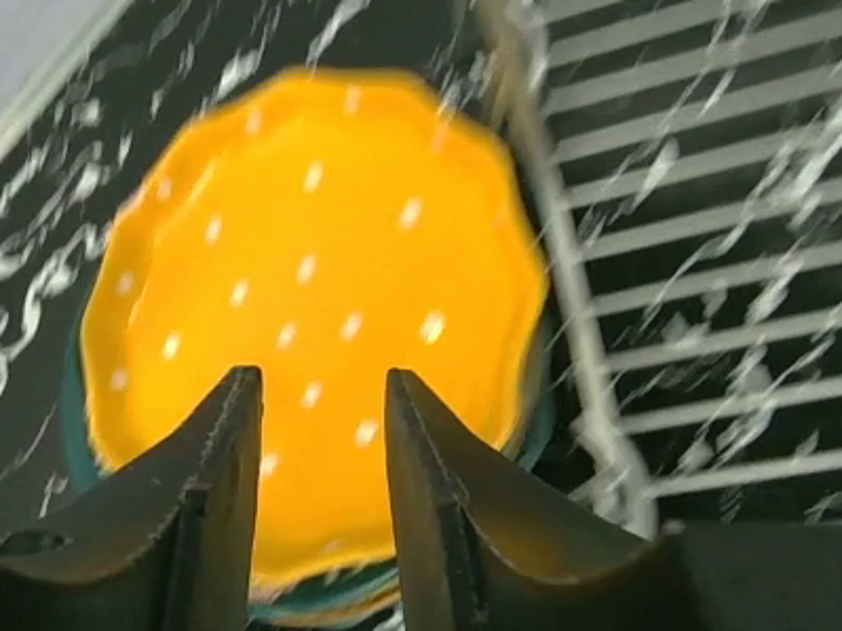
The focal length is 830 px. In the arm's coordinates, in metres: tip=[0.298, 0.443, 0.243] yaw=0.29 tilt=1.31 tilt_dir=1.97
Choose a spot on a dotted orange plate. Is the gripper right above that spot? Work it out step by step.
Dotted orange plate: at (330, 235)
Spot straight below the gripper: (530, 533)
Offset right in the image ≈ -0.054 m
Offset up in the image ≈ 0.108 m
Image right, in the arm's axes = (cos(yaw), sin(yaw)) = (cos(0.29), sin(0.29)) = (0.958, 0.286)
Image up, in the arm's axes = (-sin(yaw), cos(yaw)) = (-0.286, 0.958)
Move = offset right × image right + offset up × image up = -0.054 × (0.958, 0.286) + 0.108 × (-0.286, 0.958) = (-0.083, 0.088) m
New position = tip + move = (0.298, 0.443) + (-0.083, 0.088) = (0.215, 0.531) m
Distance to move = √((-0.083)² + 0.088²) = 0.121 m
Lined up (within 0.02 m)? 0.121 ≥ 0.02, so no
